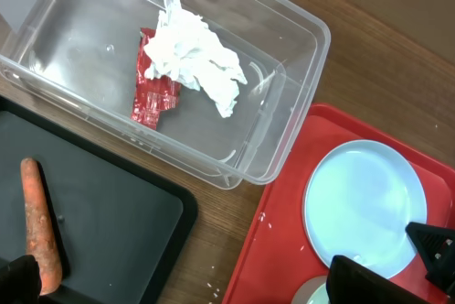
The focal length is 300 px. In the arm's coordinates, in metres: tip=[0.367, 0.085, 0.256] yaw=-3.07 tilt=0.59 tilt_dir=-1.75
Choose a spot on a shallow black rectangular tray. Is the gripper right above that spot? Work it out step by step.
Shallow black rectangular tray: pixel (125, 213)
Where the gripper would land: (148, 217)
Offset right in the picture ≈ -0.028 m
Offset up in the picture ≈ 0.004 m
Picture right, in the arm's axes = (cos(yaw), sin(yaw)) = (cos(-3.07), sin(-3.07)) = (-0.997, -0.072)
Picture up, in the arm's axes = (-sin(yaw), cos(yaw)) = (0.072, -0.997)
Move = offset right · picture right + offset up · picture up = -0.028 · (-0.997, -0.072) + 0.004 · (0.072, -0.997) = (0.028, -0.002) m
New position = tip + move = (0.367, 0.085) + (0.028, -0.002) = (0.395, 0.083) m
Distance to move = √(0.028² + (-0.002)²) = 0.028 m
Lined up (within 0.02 m)? 0.028 ≥ 0.02, so no
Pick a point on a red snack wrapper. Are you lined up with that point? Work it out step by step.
Red snack wrapper: pixel (158, 91)
Where the gripper would land: (148, 217)
Offset right in the picture ≈ 0.006 m
Offset up in the picture ≈ 0.148 m
Picture right, in the arm's axes = (cos(yaw), sin(yaw)) = (cos(-3.07), sin(-3.07)) = (-0.997, -0.072)
Picture up, in the arm's axes = (-sin(yaw), cos(yaw)) = (0.072, -0.997)
Move = offset right · picture right + offset up · picture up = 0.006 · (-0.997, -0.072) + 0.148 · (0.072, -0.997) = (0.005, -0.148) m
New position = tip + move = (0.367, 0.085) + (0.005, -0.148) = (0.372, -0.063) m
Distance to move = √(0.005² + (-0.148)²) = 0.148 m
Lined up (within 0.02 m)? 0.148 ≥ 0.02, so no
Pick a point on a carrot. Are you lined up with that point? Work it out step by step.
Carrot: pixel (42, 246)
Where the gripper would land: (148, 217)
Offset right in the picture ≈ -0.111 m
Offset up in the picture ≈ -0.029 m
Picture right, in the arm's axes = (cos(yaw), sin(yaw)) = (cos(-3.07), sin(-3.07)) = (-0.997, -0.072)
Picture up, in the arm's axes = (-sin(yaw), cos(yaw)) = (0.072, -0.997)
Move = offset right · picture right + offset up · picture up = -0.111 · (-0.997, -0.072) + (-0.029) · (0.072, -0.997) = (0.109, 0.037) m
New position = tip + move = (0.367, 0.085) + (0.109, 0.037) = (0.476, 0.122) m
Distance to move = √(0.109² + 0.037²) = 0.115 m
Lined up (within 0.02 m)? 0.115 ≥ 0.02, so no
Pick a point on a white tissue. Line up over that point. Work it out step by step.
White tissue: pixel (188, 54)
Where the gripper would land: (148, 217)
Offset right in the picture ≈ 0.039 m
Offset up in the picture ≈ 0.188 m
Picture right, in the arm's axes = (cos(yaw), sin(yaw)) = (cos(-3.07), sin(-3.07)) = (-0.997, -0.072)
Picture up, in the arm's axes = (-sin(yaw), cos(yaw)) = (0.072, -0.997)
Move = offset right · picture right + offset up · picture up = 0.039 · (-0.997, -0.072) + 0.188 · (0.072, -0.997) = (-0.025, -0.190) m
New position = tip + move = (0.367, 0.085) + (-0.025, -0.190) = (0.342, -0.105) m
Distance to move = √((-0.025)² + (-0.190)²) = 0.192 m
Lined up before the move (within 0.02 m)? 0.192 ≥ 0.02, so no
